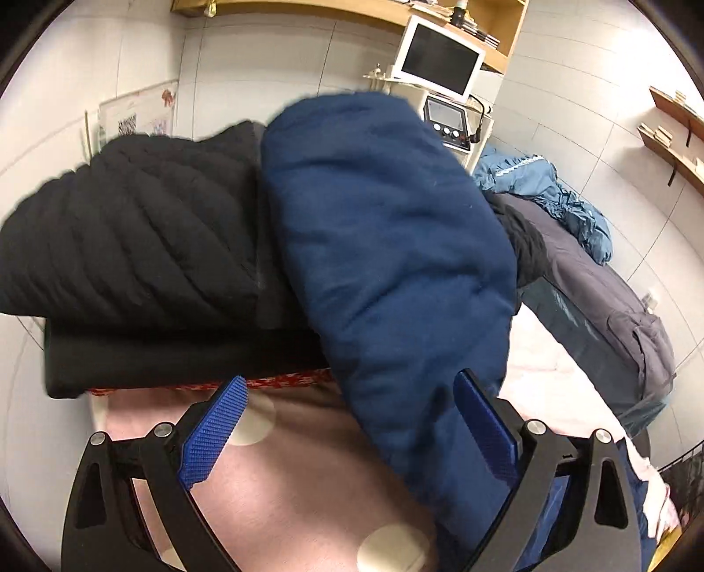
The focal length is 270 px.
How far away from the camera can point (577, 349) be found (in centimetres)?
69.3

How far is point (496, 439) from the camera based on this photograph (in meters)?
0.071

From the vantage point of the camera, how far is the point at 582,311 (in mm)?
687

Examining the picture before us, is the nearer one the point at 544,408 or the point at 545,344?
the point at 544,408

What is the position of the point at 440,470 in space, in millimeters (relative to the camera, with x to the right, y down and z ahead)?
(48, 94, 119)

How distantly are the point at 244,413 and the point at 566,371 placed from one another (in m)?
0.524

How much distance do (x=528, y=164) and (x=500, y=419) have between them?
155.3 centimetres

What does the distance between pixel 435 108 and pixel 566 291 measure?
794 millimetres

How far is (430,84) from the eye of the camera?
29.83 inches

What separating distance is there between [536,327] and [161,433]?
567mm

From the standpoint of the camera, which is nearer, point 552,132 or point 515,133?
point 552,132

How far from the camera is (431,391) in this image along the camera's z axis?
127 millimetres

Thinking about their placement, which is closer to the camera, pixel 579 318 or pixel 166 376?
pixel 166 376

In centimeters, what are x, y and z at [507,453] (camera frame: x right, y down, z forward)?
(4.7, 4.8, 6.2)

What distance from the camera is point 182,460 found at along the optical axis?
2.16 inches

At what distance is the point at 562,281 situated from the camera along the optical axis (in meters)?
0.774

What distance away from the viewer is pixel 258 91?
36.79 inches
